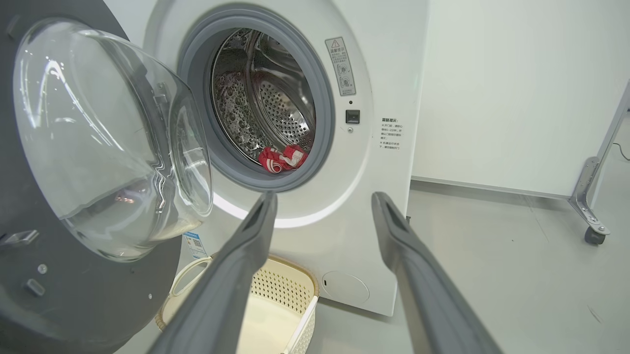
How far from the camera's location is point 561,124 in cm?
73.1

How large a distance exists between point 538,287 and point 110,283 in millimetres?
886

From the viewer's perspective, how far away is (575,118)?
0.71 metres

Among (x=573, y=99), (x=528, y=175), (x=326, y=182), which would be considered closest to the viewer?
(x=326, y=182)

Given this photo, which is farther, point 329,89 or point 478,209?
point 478,209

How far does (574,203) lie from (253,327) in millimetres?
1117

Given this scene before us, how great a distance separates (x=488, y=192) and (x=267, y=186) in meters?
0.99

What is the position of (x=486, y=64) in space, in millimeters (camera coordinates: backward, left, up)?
(-739, -543, 419)

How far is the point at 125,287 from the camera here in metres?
0.27

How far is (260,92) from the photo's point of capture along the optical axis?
2.568ft

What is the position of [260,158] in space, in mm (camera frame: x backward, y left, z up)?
(-576, 129, 90)

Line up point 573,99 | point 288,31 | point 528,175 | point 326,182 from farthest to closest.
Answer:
point 528,175
point 573,99
point 326,182
point 288,31

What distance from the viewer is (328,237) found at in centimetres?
49.4

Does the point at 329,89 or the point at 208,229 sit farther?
the point at 208,229

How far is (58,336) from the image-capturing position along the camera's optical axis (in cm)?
17.0

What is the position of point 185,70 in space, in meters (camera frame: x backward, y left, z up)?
(-0.441, 0.240, 0.234)

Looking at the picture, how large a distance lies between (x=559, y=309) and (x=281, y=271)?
2.204 ft

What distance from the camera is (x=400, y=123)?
1.120 ft

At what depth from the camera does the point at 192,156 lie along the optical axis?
0.32 meters

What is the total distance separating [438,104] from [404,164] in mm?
631

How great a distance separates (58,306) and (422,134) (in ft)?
3.30

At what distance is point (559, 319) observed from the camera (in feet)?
1.71

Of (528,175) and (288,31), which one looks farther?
(528,175)
